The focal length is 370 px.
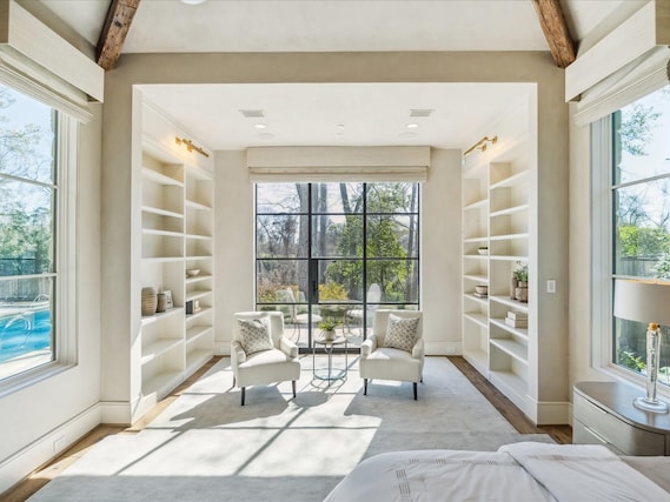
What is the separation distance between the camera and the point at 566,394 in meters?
3.23

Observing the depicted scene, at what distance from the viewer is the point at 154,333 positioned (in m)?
4.55

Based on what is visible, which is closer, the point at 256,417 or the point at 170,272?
the point at 256,417

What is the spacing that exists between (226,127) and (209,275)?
2158 millimetres

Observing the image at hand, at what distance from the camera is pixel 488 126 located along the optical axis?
14.6 ft

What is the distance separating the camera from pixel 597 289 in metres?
3.02

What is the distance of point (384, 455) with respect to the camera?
1614mm

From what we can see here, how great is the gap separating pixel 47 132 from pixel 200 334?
2976 millimetres

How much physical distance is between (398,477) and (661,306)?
5.67 ft

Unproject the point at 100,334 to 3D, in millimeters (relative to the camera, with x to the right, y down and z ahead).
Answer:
(-2054, 734, 3337)

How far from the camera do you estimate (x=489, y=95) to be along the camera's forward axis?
358 centimetres

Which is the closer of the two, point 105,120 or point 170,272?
point 105,120

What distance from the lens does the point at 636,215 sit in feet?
9.03

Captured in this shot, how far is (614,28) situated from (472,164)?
2.37 meters

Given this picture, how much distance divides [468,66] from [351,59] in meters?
1.04

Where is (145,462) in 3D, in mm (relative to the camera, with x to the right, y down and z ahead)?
(-1348, 1510, 2701)

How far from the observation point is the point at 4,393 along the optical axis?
2.46 metres

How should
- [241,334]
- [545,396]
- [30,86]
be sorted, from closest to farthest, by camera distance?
[30,86] < [545,396] < [241,334]

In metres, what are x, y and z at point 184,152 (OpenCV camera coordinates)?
(-1.83, -1.20, 4.60)

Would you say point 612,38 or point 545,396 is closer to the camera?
point 612,38

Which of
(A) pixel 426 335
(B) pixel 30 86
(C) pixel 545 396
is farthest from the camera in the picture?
(A) pixel 426 335

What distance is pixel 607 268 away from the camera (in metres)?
2.99

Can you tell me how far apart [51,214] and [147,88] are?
1381mm
